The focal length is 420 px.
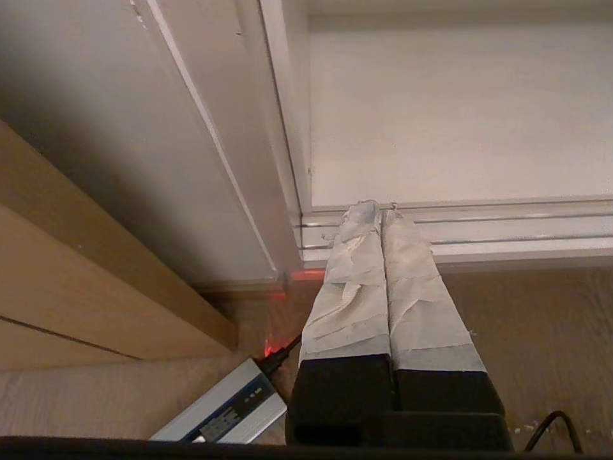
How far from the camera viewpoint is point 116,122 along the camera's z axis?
0.359 m

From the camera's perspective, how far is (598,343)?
25.37 inches

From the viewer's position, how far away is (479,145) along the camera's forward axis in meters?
0.744

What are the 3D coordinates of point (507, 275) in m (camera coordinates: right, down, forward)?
(0.350, 0.079, 0.701)

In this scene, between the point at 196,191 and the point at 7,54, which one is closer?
the point at 7,54

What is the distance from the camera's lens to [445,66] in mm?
817

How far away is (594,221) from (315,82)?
56.3 cm

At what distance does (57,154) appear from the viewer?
1.293 feet

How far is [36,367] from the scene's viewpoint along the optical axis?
2.269 feet

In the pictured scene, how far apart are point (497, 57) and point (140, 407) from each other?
91.7 cm

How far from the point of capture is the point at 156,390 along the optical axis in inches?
26.94

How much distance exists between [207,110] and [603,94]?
808mm

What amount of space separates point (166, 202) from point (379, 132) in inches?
16.89

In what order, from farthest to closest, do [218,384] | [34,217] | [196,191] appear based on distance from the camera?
[218,384], [196,191], [34,217]

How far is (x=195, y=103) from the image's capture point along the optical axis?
13.64 inches

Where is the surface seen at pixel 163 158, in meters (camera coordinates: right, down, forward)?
(-0.135, -0.068, 0.409)

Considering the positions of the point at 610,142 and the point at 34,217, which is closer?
the point at 34,217

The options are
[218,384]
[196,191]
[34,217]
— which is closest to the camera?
[34,217]

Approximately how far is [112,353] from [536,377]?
0.645 m

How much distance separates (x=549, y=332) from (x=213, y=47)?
25.85 inches

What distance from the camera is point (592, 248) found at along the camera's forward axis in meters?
0.669

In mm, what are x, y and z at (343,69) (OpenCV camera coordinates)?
(73, -316, 822)
